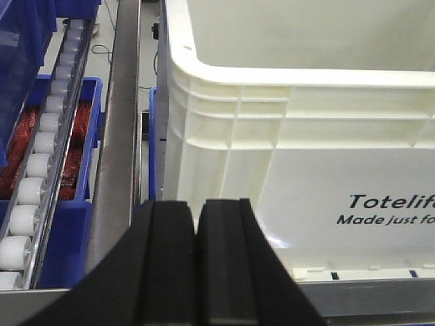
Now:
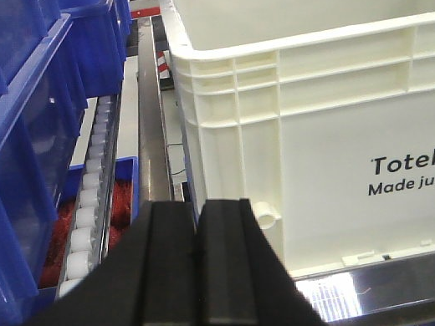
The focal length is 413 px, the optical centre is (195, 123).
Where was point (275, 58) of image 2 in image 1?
[288, 93]
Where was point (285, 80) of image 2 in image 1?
[292, 116]
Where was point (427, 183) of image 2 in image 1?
[396, 222]
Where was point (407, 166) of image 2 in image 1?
[383, 205]
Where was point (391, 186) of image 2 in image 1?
[360, 219]
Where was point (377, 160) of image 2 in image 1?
[356, 196]
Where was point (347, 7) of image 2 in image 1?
out of view
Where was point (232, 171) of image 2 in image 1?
[208, 185]
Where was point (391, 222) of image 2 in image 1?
[349, 247]
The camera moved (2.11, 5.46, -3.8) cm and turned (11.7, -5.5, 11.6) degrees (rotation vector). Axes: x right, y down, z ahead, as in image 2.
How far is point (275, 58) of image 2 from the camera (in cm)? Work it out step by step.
In image 1: (288, 93)
Lens distortion: small
With the camera's turn undone = (288, 93) rotated by (-11.7, 5.5, -11.6) degrees = (331, 155)
Parallax in y = 155 - 58 = 97 px
Pixels from centre = 155 - 123 = 32 px
Depth = (focal length * move down - pixels from centre * move ahead) / parallax = (413 * 5.46 - 32 * (-3.8)) / 97 = (2254.98 - (-121.6)) / 97 = 2376.58 / 97 = 24.5 cm
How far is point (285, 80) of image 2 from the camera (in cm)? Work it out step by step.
In image 1: (292, 116)
Lens distortion: small
With the camera's turn undone = (292, 116) rotated by (-11.7, 5.5, -11.6) degrees = (341, 177)
Parallax in y = 177 - 80 = 97 px
Pixels from centre = 177 - 123 = 54 px
Depth = (focal length * move down - pixels from centre * move ahead) / parallax = (413 * 5.46 - 54 * (-3.8)) / 97 = (2254.98 - (-205.2)) / 97 = 2460.18 / 97 = 25.4 cm
